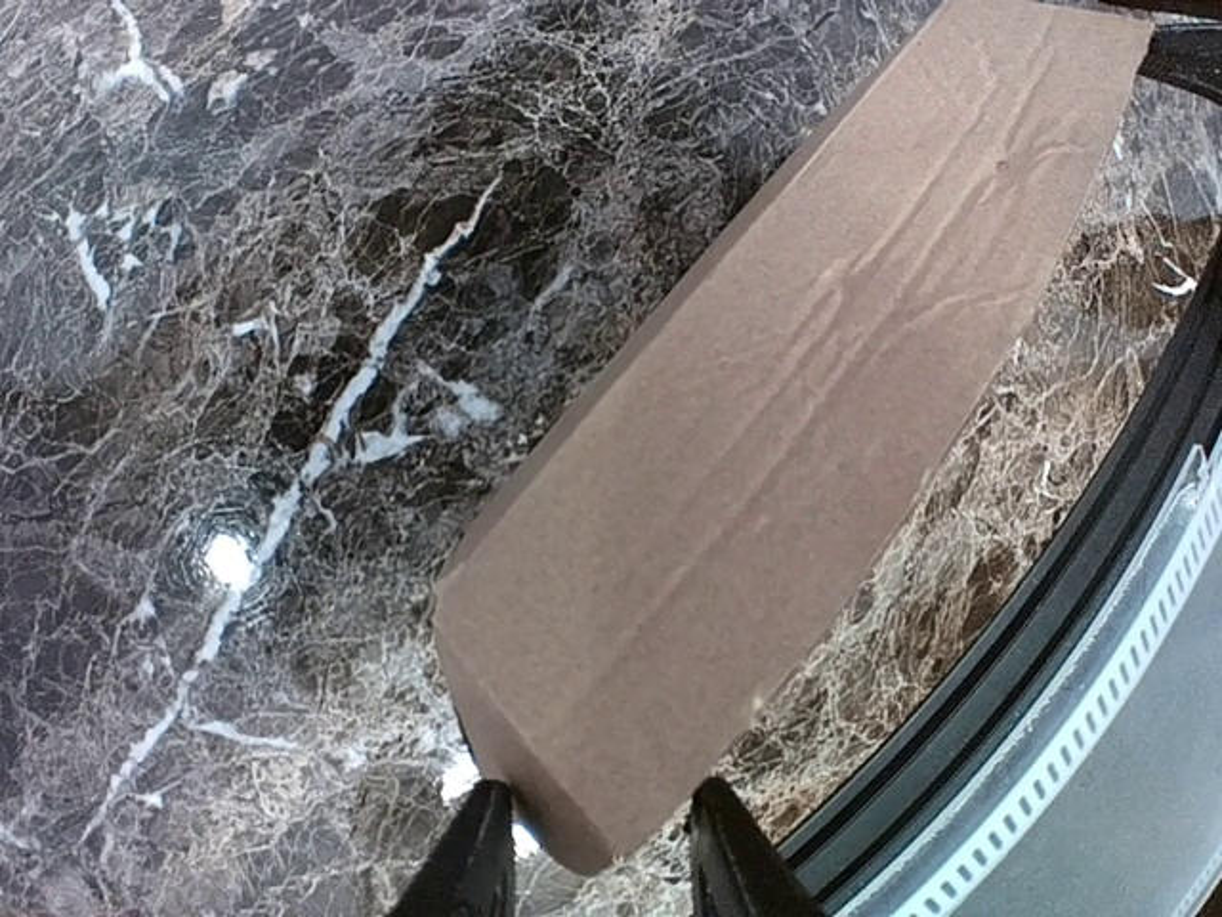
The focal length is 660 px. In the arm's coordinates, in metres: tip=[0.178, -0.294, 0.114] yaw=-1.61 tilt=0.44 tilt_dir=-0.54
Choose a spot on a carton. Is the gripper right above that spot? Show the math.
Carton: pixel (802, 423)
Spot straight below the gripper: (531, 631)
Gap right in the picture ≈ 0.027 m
Gap up in the picture ≈ 0.059 m
Picture right, in the arm's axes = (cos(yaw), sin(yaw)) = (cos(-1.61), sin(-1.61)) = (-0.039, -0.999)
Picture up, in the arm's axes = (-sin(yaw), cos(yaw)) = (0.999, -0.039)
Move = gap right × picture right + gap up × picture up = 0.027 × (-0.039, -0.999) + 0.059 × (0.999, -0.039) = (0.058, -0.029) m
Goal = tip + move = (0.178, -0.294) + (0.058, -0.029) = (0.236, -0.323) m
Length of the move = √(0.058² + (-0.029)²) = 0.065 m
Lined up (within 0.02 m)? 0.065 ≥ 0.02, so no
